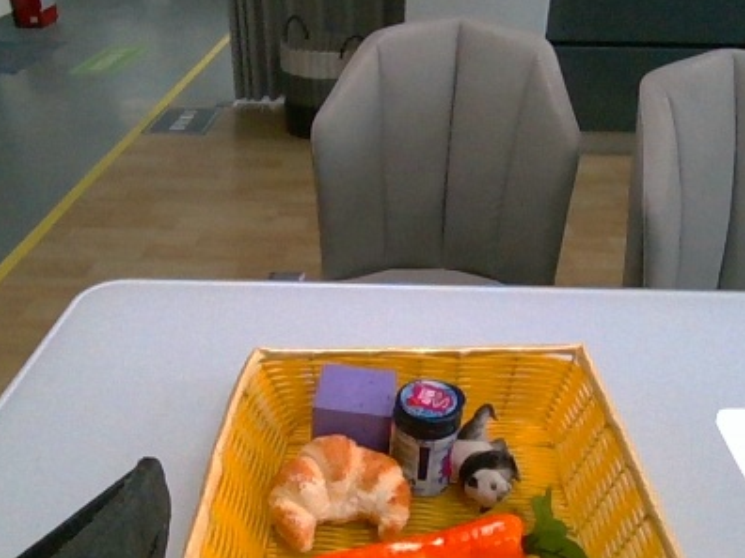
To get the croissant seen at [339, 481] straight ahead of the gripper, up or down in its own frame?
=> Down
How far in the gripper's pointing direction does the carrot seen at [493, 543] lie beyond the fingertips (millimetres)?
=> 264mm
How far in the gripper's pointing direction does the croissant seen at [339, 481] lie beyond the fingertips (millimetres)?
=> 312mm
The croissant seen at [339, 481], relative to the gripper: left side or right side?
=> Left
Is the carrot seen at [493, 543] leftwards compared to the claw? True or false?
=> False
